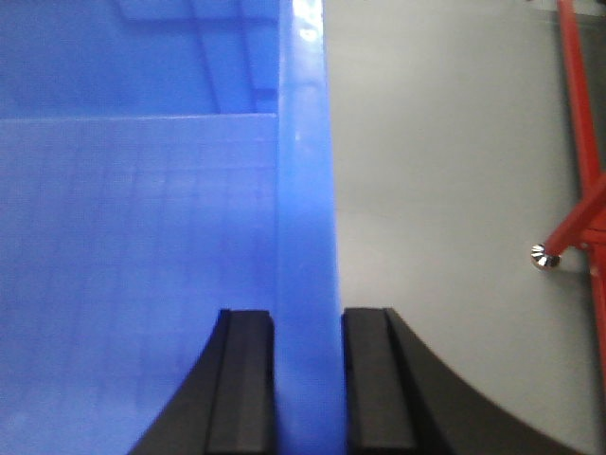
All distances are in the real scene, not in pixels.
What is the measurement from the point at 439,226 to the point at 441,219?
0.023 metres

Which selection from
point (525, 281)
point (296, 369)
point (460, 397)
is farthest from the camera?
point (525, 281)

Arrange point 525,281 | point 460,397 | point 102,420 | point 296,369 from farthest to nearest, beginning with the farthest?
point 525,281, point 102,420, point 296,369, point 460,397

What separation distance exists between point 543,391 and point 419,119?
2.911ft

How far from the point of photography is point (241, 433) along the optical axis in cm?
8.2

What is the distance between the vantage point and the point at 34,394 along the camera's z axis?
0.864 ft

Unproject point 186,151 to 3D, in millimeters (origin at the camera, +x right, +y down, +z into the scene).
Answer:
(-79, -43, 321)

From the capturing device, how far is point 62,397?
262mm

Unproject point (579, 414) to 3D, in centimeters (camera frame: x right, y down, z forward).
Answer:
(67.6, 49.0, 114.5)

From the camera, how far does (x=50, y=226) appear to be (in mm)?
307

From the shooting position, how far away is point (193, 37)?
0.278 m

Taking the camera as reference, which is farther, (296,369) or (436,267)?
(436,267)

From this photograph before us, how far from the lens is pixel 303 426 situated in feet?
0.345

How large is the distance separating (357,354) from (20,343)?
0.835 ft

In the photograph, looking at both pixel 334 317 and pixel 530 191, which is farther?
pixel 530 191

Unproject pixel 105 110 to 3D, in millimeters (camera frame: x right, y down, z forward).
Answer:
(-137, -72, 329)

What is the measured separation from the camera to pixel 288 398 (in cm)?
10.6

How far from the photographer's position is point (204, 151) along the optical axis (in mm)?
320

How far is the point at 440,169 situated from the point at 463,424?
147.8 centimetres

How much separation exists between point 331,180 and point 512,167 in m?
1.475

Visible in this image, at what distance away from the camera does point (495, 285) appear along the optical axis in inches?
50.42

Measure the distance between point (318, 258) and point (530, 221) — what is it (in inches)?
55.24

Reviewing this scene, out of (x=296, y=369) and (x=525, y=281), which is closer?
(x=296, y=369)
